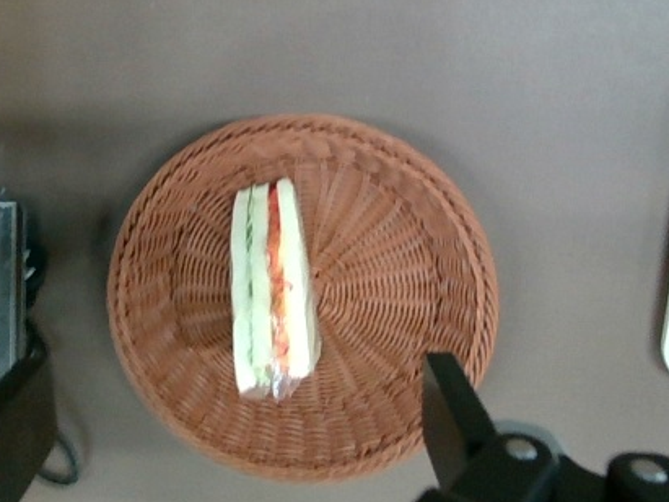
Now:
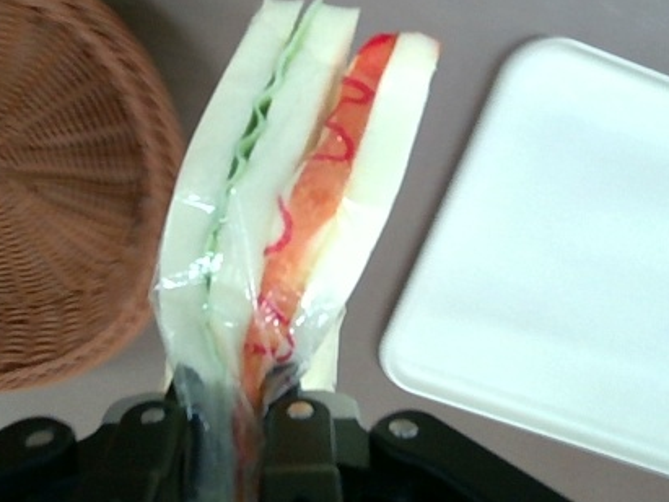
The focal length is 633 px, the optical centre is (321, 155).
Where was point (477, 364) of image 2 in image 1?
out of view
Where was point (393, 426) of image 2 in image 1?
on the gripper
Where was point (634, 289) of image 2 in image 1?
out of view
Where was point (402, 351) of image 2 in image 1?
out of view
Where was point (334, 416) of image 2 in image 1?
on the gripper
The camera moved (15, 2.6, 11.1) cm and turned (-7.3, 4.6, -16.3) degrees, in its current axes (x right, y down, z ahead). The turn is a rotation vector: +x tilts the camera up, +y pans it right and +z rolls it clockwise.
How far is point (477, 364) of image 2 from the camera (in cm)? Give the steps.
Match in image 1: out of view, so can't triangulate
Depth ~ 45.6 cm
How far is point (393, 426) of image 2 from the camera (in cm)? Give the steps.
Match in image 1: it moves with the camera, so can't triangulate
Depth ~ 10.4 cm
